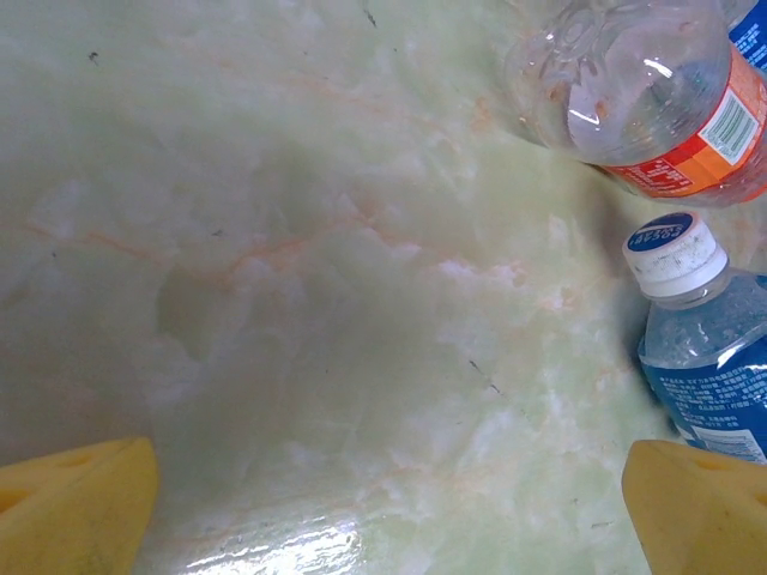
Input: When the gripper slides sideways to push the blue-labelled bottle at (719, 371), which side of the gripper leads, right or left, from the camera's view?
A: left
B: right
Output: B
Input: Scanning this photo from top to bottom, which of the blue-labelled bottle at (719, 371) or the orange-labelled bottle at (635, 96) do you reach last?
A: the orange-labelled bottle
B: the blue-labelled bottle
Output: B
